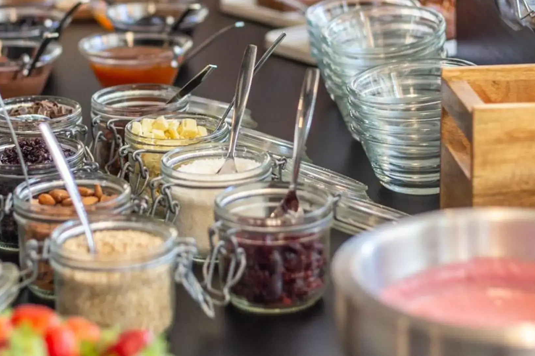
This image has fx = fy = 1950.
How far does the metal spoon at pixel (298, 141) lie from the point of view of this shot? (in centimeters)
142.2
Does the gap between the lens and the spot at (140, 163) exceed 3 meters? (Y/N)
N.
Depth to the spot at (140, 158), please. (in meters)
1.538
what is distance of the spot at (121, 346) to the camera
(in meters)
1.139
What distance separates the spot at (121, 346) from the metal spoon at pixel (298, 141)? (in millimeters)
325
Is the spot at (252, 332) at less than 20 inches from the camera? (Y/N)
N.
